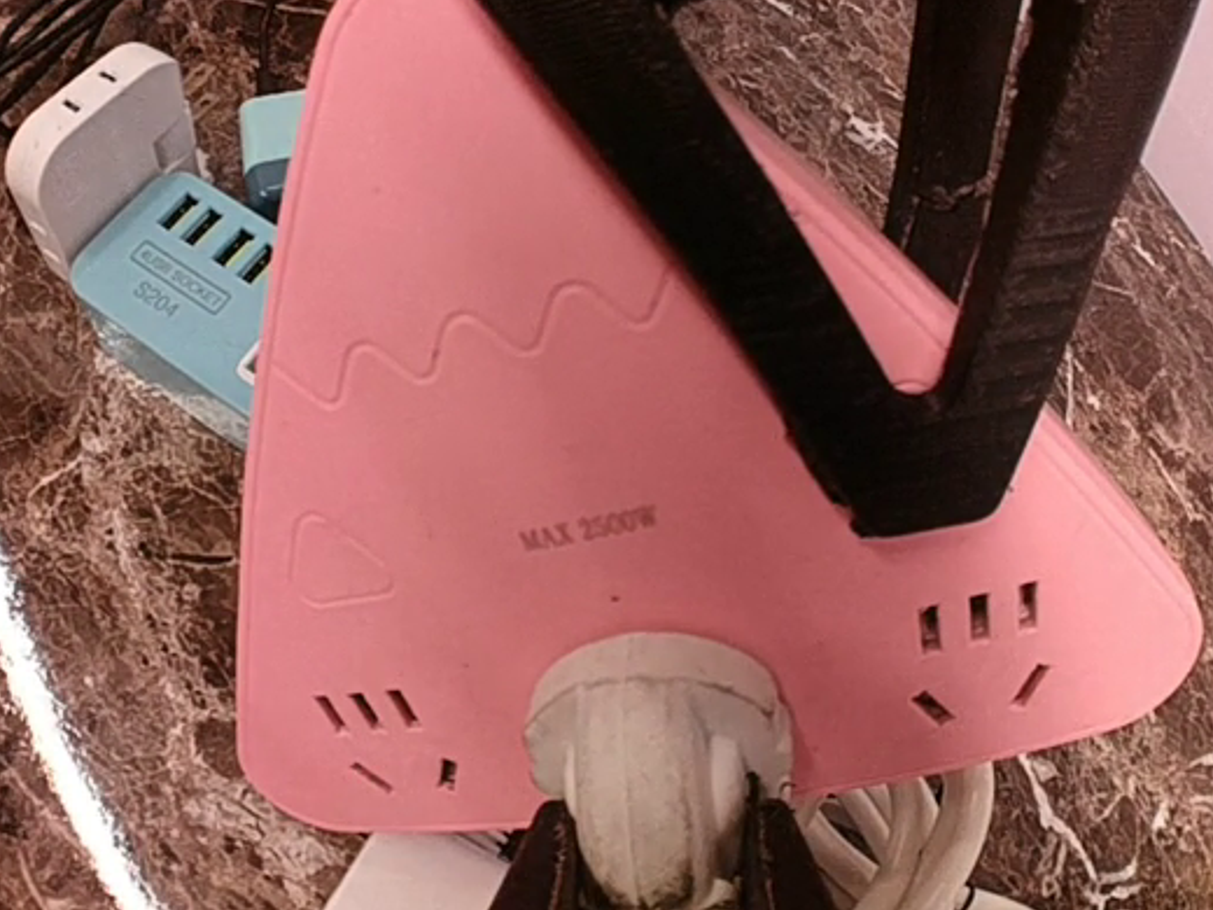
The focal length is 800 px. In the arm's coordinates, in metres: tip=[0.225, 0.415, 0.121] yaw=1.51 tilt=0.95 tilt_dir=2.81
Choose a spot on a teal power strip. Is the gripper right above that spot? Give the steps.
Teal power strip: pixel (173, 278)
Where the gripper would land: (664, 836)
Gap right in the image ~ -0.107 m
Gap up in the image ~ 0.119 m
Image right, in the arm's axes = (cos(yaw), sin(yaw)) = (cos(1.51), sin(1.51)) = (0.061, 0.998)
Image up, in the arm's axes = (-sin(yaw), cos(yaw)) = (-0.998, 0.061)
Move = gap right * image right + gap up * image up = -0.107 * (0.061, 0.998) + 0.119 * (-0.998, 0.061) = (-0.125, -0.100) m
New position = tip + move = (0.225, 0.415) + (-0.125, -0.100) = (0.100, 0.315) m
Distance to move = sqrt((-0.125)**2 + (-0.100)**2) = 0.160 m
Lined up (within 0.02 m)? 0.160 >= 0.02, so no
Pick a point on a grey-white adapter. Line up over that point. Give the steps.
Grey-white adapter: pixel (115, 127)
Where the gripper would land: (664, 836)
Gap right in the image ~ -0.131 m
Gap up in the image ~ 0.146 m
Image right, in the arm's axes = (cos(yaw), sin(yaw)) = (cos(1.51), sin(1.51)) = (0.061, 0.998)
Image up, in the arm's axes = (-sin(yaw), cos(yaw)) = (-0.998, 0.061)
Move = gap right * image right + gap up * image up = -0.131 * (0.061, 0.998) + 0.146 * (-0.998, 0.061) = (-0.154, -0.122) m
New position = tip + move = (0.225, 0.415) + (-0.154, -0.122) = (0.071, 0.293) m
Distance to move = sqrt((-0.154)**2 + (-0.122)**2) = 0.196 m
Lined up already (within 0.02 m)? 0.196 >= 0.02, so no
